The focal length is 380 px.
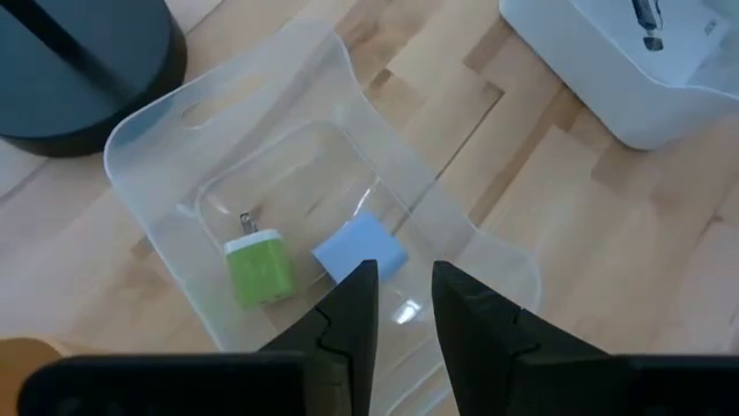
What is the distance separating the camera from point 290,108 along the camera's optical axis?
0.28 metres

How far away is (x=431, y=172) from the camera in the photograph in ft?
0.90

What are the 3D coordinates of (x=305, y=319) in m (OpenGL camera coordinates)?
(-0.012, -0.020, -0.069)

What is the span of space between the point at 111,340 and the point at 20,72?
19.2cm

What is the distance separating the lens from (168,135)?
0.27m

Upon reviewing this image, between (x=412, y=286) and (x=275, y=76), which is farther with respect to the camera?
(x=275, y=76)

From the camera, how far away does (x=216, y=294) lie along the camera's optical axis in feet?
0.79

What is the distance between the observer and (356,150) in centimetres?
27.5

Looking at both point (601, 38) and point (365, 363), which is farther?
point (601, 38)

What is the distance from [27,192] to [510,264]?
33.6cm

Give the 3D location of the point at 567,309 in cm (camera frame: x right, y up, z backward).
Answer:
(13.1, -6.6, -25.0)

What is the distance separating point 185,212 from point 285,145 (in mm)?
83

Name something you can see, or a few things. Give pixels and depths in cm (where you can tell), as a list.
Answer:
- clear plastic bin [151,128]
- green cube [260,268]: 21.1 cm
- pale blue-grey cube [360,247]: 22.4 cm

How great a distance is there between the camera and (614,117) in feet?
0.91

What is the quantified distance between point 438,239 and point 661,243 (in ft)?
0.53

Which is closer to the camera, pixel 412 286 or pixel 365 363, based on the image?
pixel 365 363

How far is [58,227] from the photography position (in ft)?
0.82

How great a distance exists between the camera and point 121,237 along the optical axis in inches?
9.80
